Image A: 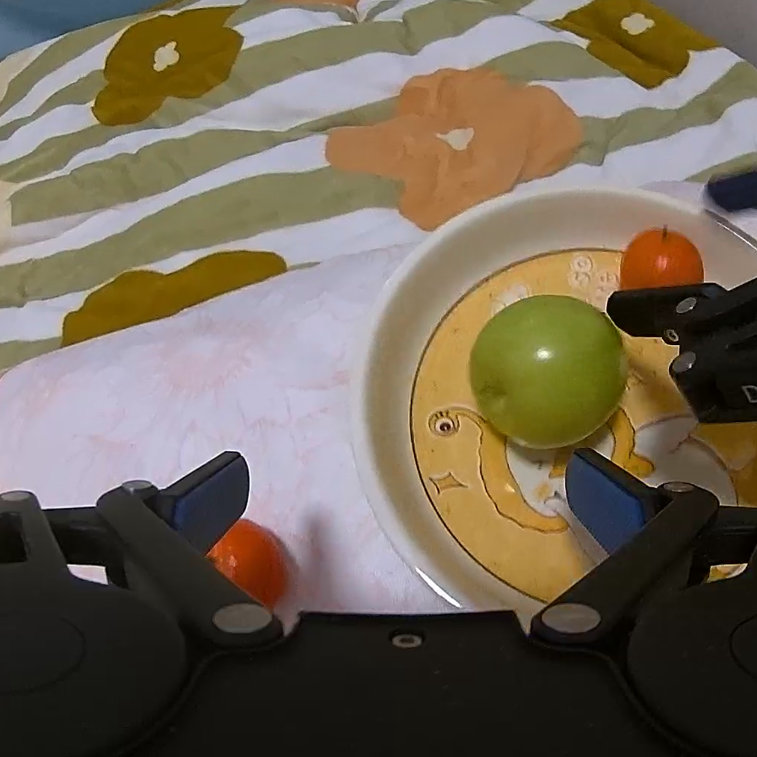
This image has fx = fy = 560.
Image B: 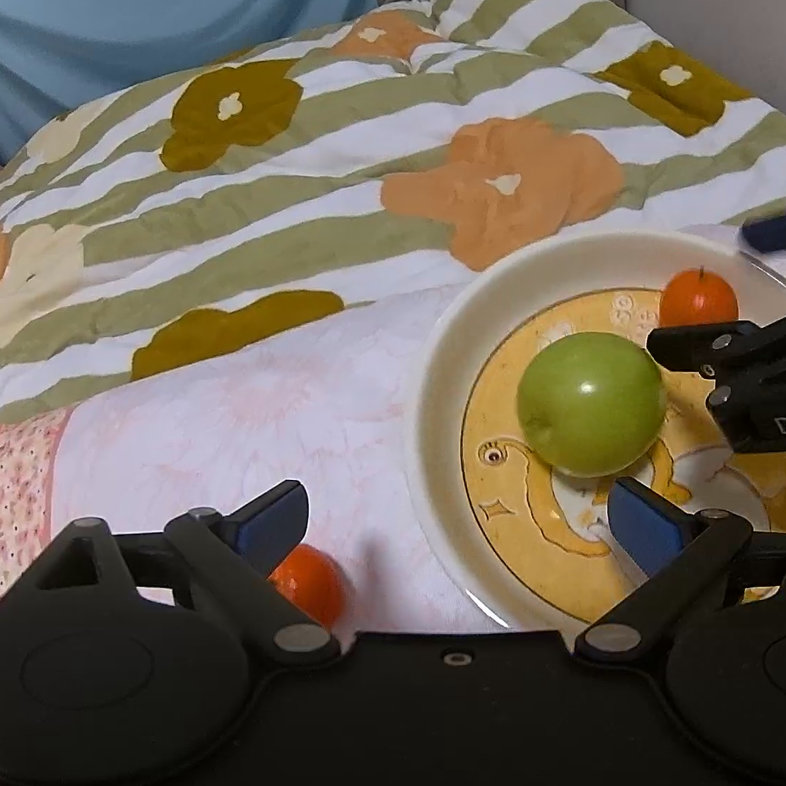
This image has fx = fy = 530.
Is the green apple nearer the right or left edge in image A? Right
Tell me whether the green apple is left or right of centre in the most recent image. Right
